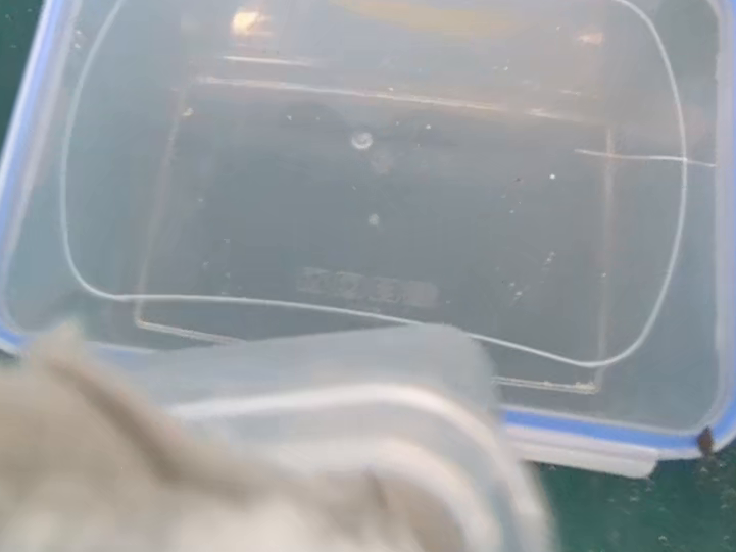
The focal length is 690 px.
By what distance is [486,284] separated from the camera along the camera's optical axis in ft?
0.952

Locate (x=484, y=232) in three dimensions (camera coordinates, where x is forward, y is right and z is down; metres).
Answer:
(0.295, 0.049, -0.019)

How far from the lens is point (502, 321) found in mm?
287

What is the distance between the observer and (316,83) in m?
0.313

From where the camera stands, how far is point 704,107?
9.90 inches

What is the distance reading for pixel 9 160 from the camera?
0.714 feet

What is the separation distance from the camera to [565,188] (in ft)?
0.974

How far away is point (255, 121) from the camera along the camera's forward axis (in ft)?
1.017

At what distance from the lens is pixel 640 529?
0.880 ft

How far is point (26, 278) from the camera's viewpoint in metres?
0.222
